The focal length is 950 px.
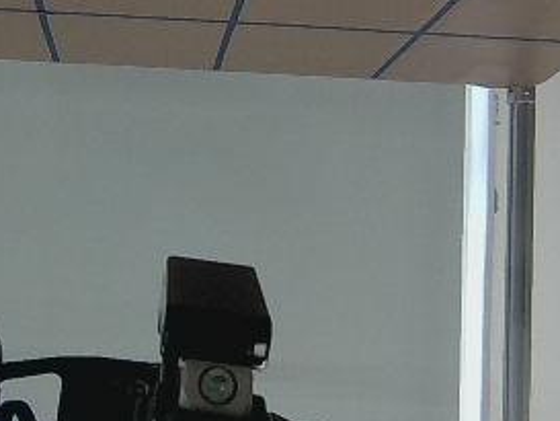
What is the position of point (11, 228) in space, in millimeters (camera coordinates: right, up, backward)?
(-685, -46, -2379)

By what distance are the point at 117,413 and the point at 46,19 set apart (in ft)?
3.206

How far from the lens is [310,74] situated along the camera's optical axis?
57.41 inches

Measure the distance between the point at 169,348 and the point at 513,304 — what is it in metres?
1.252

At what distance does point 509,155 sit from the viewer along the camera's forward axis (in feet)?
4.811

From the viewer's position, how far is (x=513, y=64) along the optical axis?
139.8cm

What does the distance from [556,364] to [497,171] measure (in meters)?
1.209

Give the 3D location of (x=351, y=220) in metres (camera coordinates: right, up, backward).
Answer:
(0.181, -0.027, -2.496)

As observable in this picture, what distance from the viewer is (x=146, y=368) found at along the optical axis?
31.7 cm

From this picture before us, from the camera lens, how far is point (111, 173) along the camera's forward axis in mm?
2425

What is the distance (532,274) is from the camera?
4.788 feet

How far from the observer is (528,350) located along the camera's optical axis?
145.8cm

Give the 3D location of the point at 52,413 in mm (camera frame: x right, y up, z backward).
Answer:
(-83, -75, -342)

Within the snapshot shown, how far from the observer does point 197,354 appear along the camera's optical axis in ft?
0.861

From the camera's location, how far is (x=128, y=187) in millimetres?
2427
